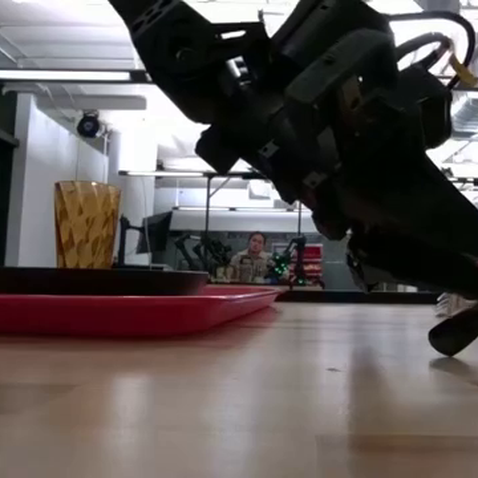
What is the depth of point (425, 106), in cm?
26.0
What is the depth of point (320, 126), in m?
0.209
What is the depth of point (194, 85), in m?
0.297
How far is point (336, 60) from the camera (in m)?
0.181
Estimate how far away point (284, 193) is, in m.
0.291
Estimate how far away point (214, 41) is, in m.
0.286
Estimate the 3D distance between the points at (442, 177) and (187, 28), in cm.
19.8
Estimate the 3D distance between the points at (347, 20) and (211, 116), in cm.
12.1
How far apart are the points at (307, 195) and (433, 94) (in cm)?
9.5
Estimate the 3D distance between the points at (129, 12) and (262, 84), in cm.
11.5
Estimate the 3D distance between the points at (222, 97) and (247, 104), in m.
0.039
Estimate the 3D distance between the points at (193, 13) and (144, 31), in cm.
3.6
